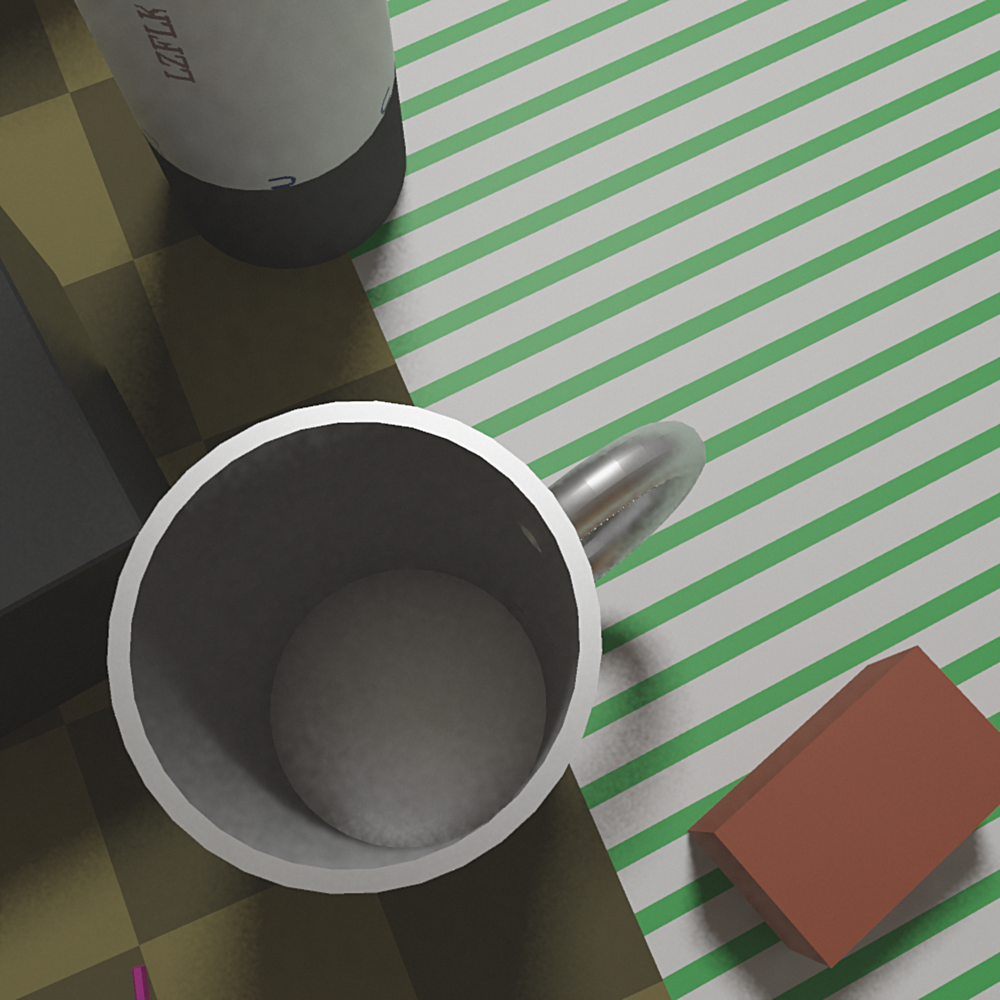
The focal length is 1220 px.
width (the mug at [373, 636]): 6.7 centimetres
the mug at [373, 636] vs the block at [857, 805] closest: the block
